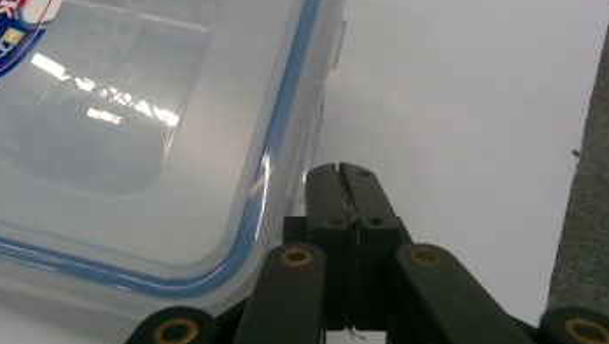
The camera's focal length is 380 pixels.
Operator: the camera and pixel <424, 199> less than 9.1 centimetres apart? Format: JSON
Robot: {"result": false}
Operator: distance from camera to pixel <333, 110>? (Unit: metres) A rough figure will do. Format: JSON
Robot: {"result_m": 0.17}
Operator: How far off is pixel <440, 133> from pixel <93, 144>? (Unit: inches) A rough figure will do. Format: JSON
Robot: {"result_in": 6}
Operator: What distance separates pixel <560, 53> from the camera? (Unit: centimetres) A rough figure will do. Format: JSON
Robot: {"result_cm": 19}
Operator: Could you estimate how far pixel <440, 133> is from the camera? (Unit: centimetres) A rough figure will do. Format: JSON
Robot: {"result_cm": 17}
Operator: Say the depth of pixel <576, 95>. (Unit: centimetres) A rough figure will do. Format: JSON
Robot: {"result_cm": 18}
